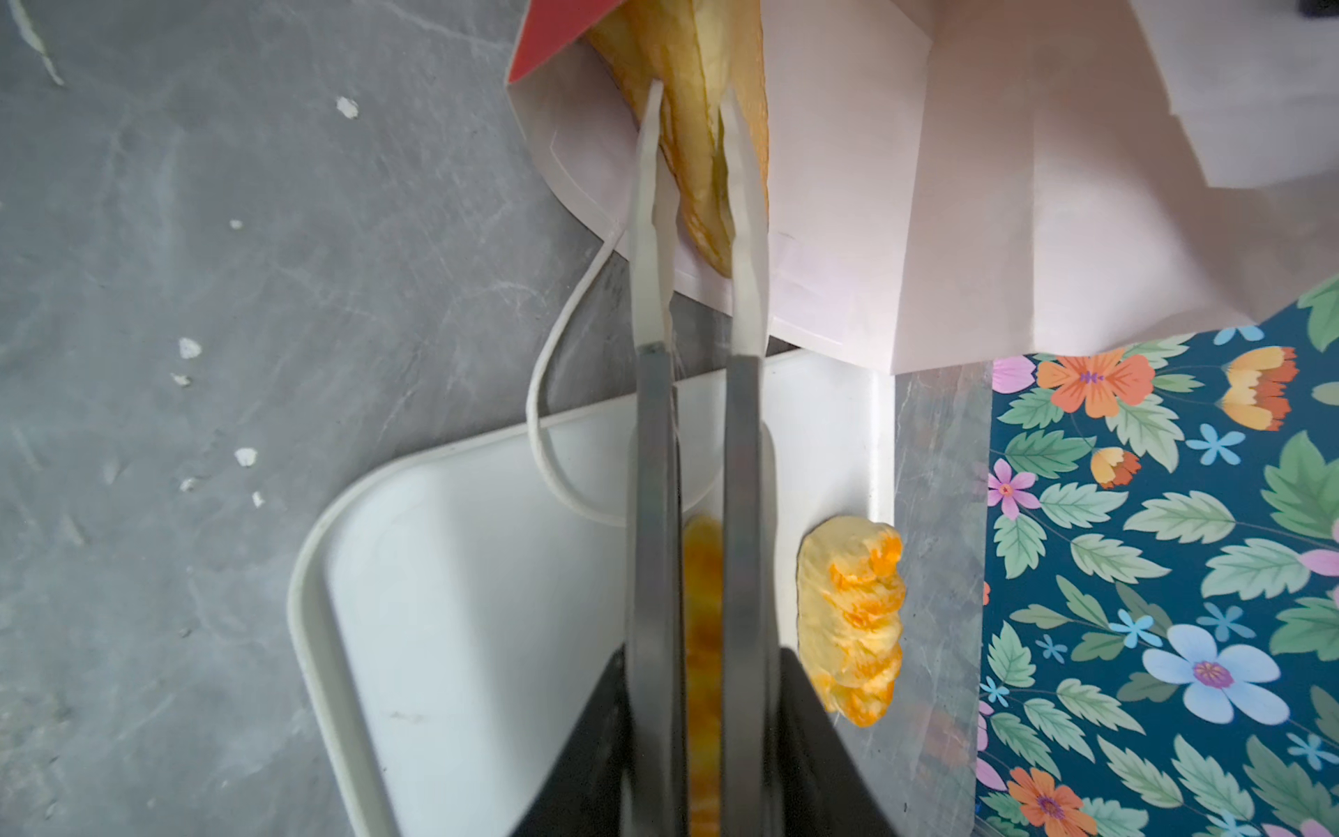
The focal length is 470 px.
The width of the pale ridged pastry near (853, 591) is 0.058 meters.
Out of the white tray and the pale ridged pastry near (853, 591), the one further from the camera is the pale ridged pastry.
